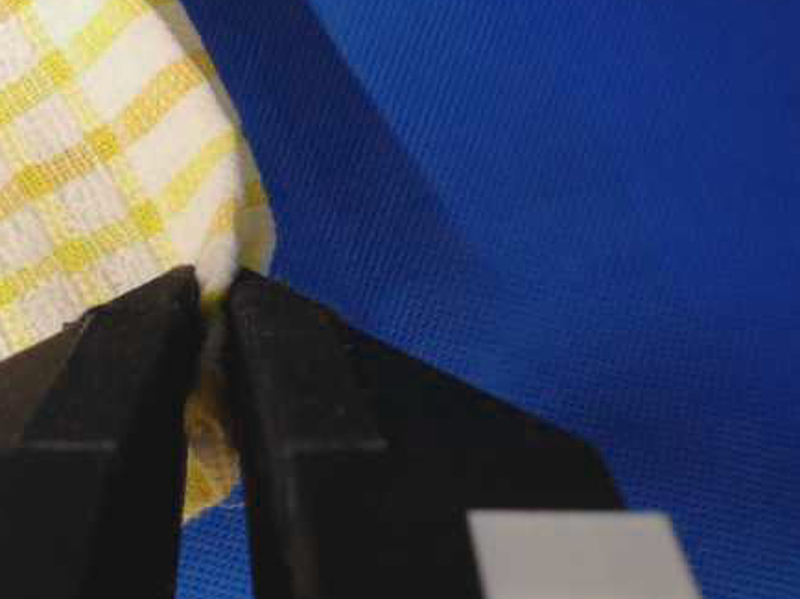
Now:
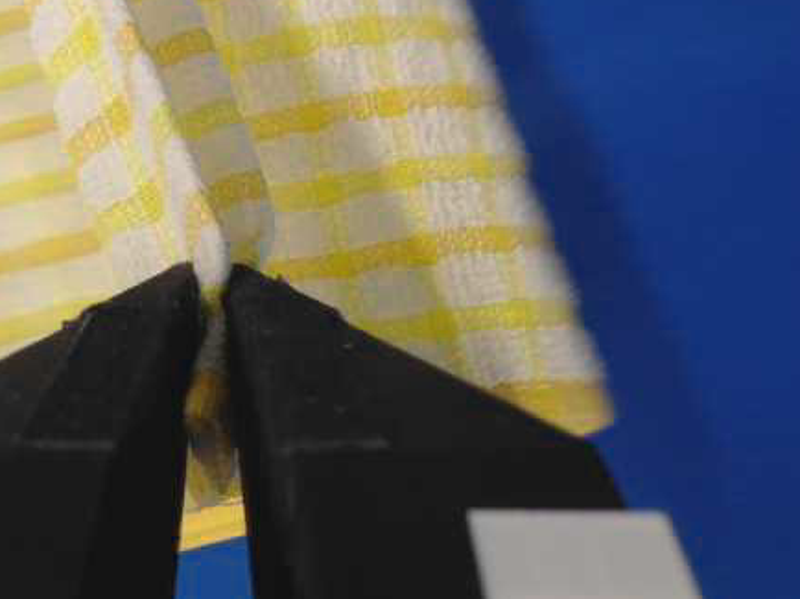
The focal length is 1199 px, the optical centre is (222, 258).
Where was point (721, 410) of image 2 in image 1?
out of view
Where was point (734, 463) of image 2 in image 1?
out of view
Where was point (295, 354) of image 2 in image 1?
on the gripper
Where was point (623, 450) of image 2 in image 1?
out of view
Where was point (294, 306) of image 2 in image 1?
on the gripper
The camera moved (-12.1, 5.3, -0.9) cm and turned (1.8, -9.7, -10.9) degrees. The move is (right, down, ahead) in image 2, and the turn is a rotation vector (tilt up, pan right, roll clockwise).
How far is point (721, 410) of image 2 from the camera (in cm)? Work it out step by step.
In image 1: out of view, so can't triangulate
Estimated depth: about 20.5 cm
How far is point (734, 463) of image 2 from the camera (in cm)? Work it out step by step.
In image 1: out of view, so can't triangulate
Estimated depth: about 20.3 cm
